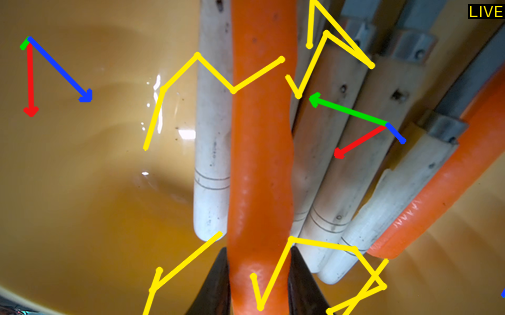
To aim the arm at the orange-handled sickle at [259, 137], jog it 0.0 cm right and 6.7 cm up.
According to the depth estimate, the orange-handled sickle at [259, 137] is 5.8 cm from the camera.
